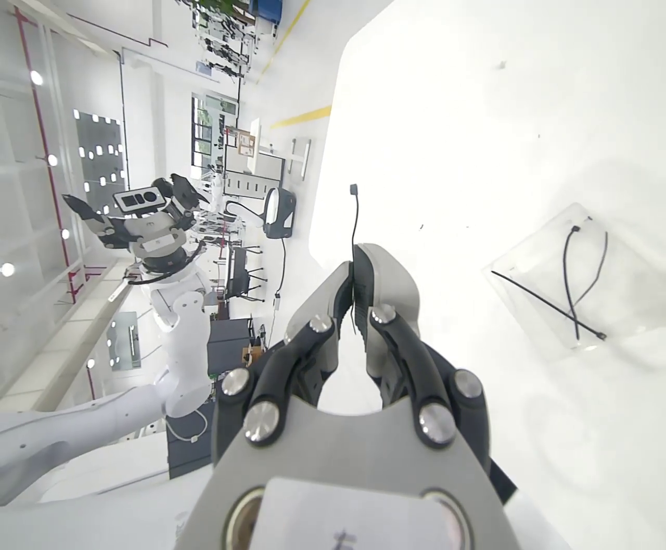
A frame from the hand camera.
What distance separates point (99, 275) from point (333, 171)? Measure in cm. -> The direct distance between point (99, 275) and point (333, 171) works out to 724 centimetres.
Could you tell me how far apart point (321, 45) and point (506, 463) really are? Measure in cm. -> The segment joining point (321, 45) and point (506, 463) has a length of 344 centimetres.
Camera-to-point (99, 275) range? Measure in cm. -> Seen from the camera, point (99, 275) lies at a depth of 518 centimetres.
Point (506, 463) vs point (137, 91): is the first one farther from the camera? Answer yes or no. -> No.
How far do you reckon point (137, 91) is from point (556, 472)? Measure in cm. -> The straight-line distance between point (137, 91) and point (556, 472) is 796 centimetres.
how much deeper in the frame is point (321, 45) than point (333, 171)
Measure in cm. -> How much farther point (321, 45) is than point (333, 171) from the camera: 189 centimetres.
